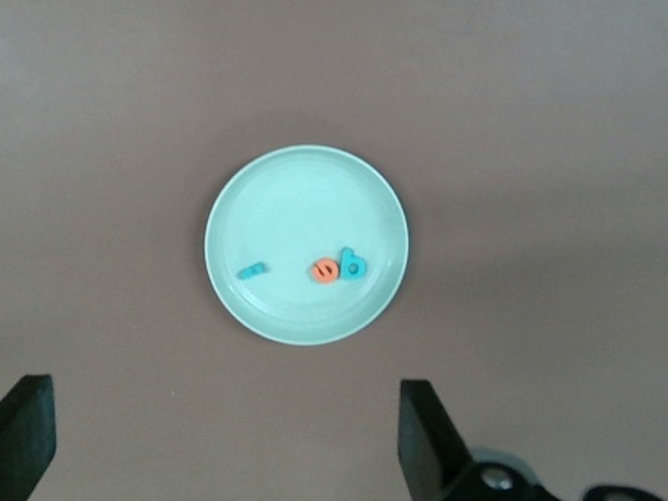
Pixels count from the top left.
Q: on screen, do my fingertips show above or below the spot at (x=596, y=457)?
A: Above.
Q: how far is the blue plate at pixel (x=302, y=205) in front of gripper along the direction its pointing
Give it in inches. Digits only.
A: 16.8
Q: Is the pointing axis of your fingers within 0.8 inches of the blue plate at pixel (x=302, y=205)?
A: No.
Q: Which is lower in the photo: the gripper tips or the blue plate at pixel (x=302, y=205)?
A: The gripper tips.
